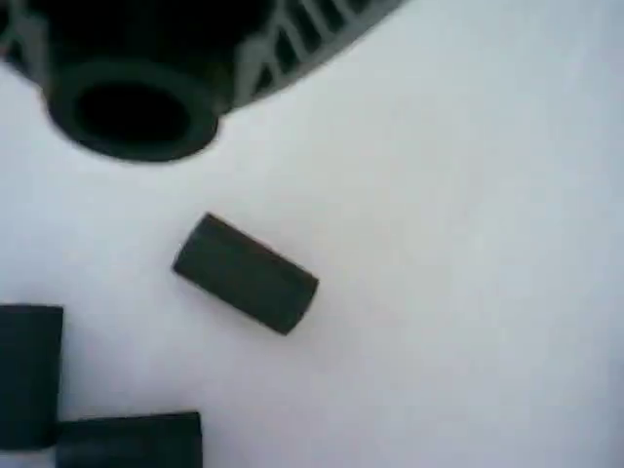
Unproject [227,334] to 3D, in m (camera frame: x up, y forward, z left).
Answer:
(-0.063, 0.274, 0.059)

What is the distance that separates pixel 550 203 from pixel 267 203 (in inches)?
6.79

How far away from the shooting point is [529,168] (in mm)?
269

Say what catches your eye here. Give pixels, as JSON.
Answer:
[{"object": "sleeve", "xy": [246, 274]}]

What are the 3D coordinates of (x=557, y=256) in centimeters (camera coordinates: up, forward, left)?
(-1.4, 26.7, -14.1)

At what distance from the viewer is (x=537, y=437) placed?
0.868 ft

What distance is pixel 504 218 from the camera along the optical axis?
0.268 metres

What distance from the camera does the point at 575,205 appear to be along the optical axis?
26.7cm

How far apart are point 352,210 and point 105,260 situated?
0.519 feet

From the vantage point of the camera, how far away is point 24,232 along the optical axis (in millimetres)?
279

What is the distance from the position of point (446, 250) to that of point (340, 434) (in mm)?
129

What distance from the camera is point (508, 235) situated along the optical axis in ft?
0.879

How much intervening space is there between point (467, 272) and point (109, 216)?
0.225m

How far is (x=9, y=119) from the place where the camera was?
0.920 ft

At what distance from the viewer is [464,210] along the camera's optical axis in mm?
270
